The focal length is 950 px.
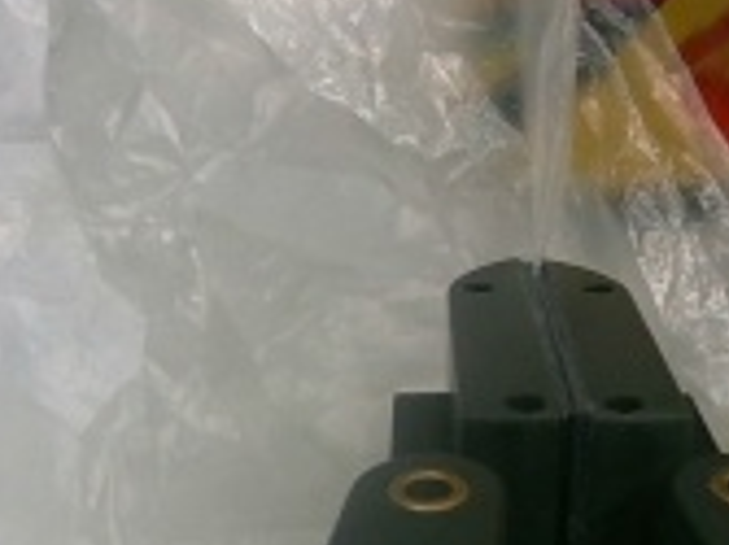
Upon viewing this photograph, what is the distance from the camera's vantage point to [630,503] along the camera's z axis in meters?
0.08

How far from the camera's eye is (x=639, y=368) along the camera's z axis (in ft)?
0.29

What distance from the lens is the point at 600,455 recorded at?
0.265ft

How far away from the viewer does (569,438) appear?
0.274 ft

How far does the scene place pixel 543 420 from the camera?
8.2cm

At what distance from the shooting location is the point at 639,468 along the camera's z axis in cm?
8.0

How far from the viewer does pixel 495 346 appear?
9.7cm

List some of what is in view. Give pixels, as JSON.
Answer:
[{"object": "plastic bag", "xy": [133, 285]}]

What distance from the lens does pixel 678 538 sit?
7.1 centimetres
